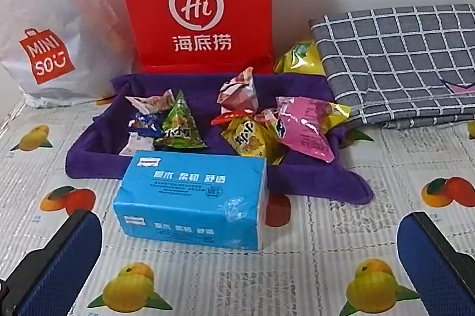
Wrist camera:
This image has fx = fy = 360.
Would a gripper nudging the grey checked cloth at pixel 426,63 straight to the image's closest side edge push it left or right?
=> right
If a gripper carried one of them right in front of its camera, which would leave less of the scene visible, the grey checked cloth at pixel 426,63 or the blue pack?
=> the grey checked cloth
